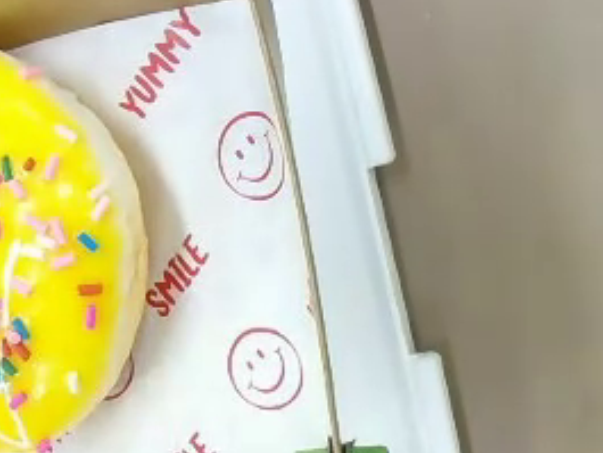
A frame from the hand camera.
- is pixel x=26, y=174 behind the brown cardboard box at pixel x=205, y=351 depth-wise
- no
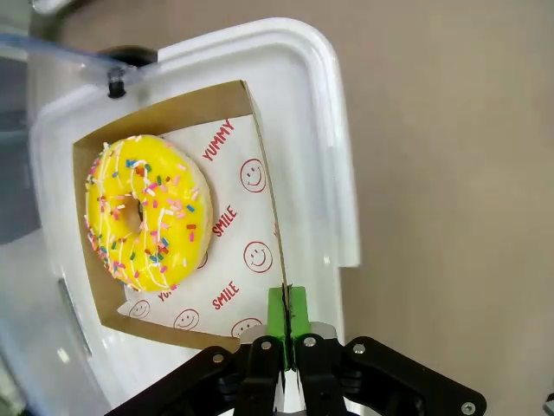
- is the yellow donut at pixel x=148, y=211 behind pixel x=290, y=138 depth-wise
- no
